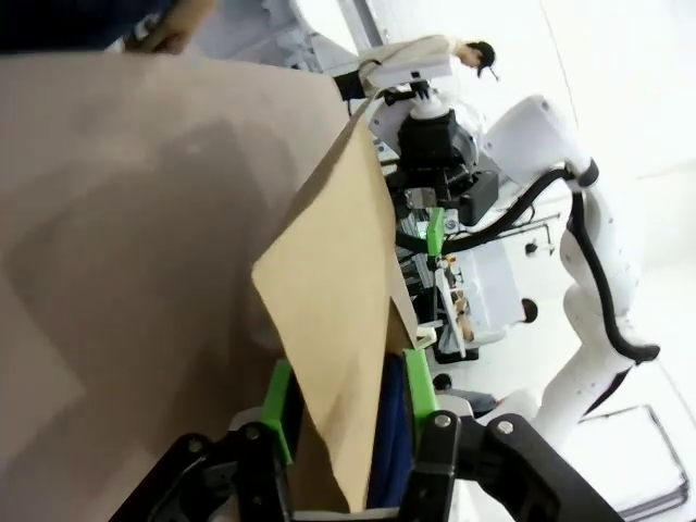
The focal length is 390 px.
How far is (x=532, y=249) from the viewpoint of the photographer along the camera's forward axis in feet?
8.81

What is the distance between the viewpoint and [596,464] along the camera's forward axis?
2240 millimetres

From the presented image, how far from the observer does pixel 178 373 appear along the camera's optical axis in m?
0.21

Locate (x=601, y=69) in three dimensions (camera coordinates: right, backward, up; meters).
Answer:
(2.425, -2.892, 1.895)

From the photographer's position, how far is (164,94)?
0.798 feet

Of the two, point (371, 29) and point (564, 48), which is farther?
point (564, 48)

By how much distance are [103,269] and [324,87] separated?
0.59m

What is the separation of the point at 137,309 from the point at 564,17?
408.5 centimetres

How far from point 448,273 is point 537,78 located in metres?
2.09

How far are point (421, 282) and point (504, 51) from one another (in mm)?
2313

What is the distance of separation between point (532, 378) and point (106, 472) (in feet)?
11.54

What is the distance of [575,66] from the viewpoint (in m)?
2.96

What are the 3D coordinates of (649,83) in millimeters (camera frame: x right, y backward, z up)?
(2988, -2783, 1823)

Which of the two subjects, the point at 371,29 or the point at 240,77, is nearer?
the point at 240,77

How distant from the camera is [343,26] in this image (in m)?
1.03

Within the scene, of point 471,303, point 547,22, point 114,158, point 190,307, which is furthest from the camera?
point 547,22

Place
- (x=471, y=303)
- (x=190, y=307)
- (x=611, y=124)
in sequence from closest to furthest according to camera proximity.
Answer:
(x=190, y=307), (x=471, y=303), (x=611, y=124)

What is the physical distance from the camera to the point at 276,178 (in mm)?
393

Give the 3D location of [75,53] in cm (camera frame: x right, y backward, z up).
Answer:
(-15.8, -16.4, 12.3)

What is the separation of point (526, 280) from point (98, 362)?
333.2cm

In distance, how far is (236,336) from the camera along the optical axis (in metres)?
0.27

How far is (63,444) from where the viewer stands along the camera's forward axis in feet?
0.41

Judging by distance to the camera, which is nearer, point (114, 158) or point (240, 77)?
point (114, 158)
